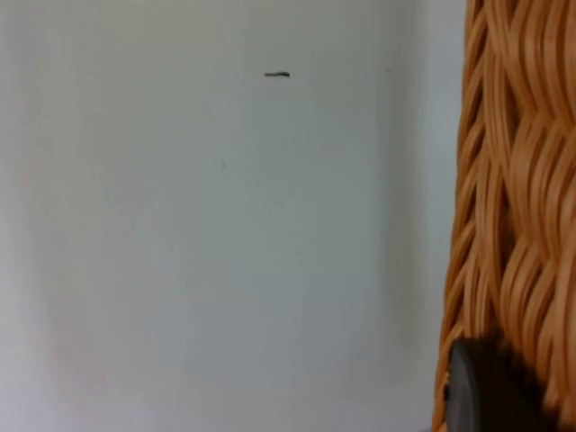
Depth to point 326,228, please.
32.6 cm

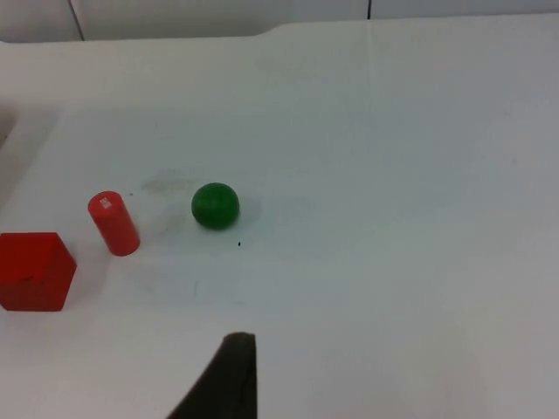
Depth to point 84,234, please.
51.0 cm

